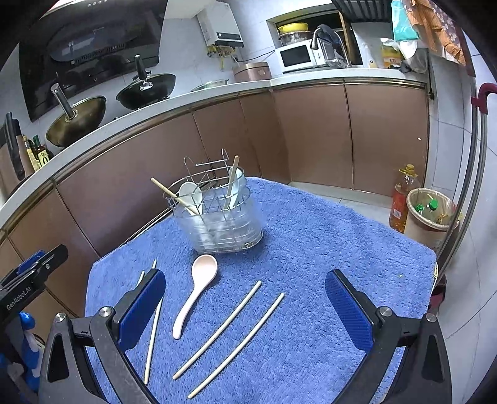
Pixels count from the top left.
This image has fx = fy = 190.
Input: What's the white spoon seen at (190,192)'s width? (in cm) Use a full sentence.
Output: The real width of the white spoon seen at (190,192) is roughly 3.4 cm.
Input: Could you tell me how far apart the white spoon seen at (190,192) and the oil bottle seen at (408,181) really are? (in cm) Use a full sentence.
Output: The actual distance between the white spoon seen at (190,192) and the oil bottle seen at (408,181) is close to 91.0 cm.
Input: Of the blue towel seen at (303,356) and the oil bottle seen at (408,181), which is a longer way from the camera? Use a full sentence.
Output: Comparing the blue towel seen at (303,356) with the oil bottle seen at (408,181), the object at greater depth is the oil bottle.
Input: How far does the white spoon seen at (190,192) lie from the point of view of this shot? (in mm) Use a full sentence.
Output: The depth of the white spoon seen at (190,192) is 329 mm.
